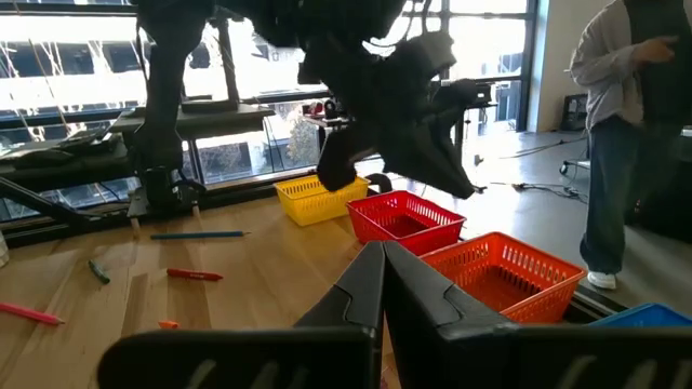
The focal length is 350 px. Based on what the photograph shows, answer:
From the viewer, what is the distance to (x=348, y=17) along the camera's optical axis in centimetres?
35.0

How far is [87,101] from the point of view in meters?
2.872

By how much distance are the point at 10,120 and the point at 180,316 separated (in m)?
3.571

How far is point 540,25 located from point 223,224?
5635 millimetres

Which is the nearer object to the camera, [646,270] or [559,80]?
[646,270]

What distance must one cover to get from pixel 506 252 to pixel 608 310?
11.2cm

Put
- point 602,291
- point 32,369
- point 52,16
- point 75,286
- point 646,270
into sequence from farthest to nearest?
1. point 52,16
2. point 646,270
3. point 602,291
4. point 75,286
5. point 32,369

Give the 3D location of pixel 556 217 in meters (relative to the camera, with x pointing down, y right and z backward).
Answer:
(0.161, 1.480, -2.538)

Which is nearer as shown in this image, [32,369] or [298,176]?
[32,369]

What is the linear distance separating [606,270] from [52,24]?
13.397 ft

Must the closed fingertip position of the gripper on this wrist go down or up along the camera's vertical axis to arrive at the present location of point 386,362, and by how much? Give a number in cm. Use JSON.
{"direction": "down", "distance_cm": 13.1}

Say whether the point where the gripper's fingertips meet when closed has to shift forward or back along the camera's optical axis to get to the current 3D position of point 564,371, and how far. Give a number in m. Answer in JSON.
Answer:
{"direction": "back", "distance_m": 0.074}

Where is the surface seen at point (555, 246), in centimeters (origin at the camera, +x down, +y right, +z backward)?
(31.5, 124.1, -213.9)

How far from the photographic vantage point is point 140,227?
63.8cm

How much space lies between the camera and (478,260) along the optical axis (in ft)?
1.342

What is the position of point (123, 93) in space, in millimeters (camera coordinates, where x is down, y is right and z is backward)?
(-860, -1929, -2922)

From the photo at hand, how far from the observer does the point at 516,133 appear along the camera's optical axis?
17.218 ft

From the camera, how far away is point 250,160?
3.589m

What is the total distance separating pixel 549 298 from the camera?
1.037 feet

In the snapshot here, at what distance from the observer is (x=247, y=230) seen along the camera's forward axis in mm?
603

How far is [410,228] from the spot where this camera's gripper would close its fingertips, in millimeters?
456

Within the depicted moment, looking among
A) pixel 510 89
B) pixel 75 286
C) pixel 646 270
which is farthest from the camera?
pixel 510 89

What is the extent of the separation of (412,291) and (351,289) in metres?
0.012

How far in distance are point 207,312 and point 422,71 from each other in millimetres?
347

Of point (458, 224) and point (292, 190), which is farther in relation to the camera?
point (292, 190)

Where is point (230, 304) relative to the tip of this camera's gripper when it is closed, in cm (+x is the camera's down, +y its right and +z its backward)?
(10.9, -15.4, -30.0)

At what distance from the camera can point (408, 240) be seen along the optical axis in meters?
0.420
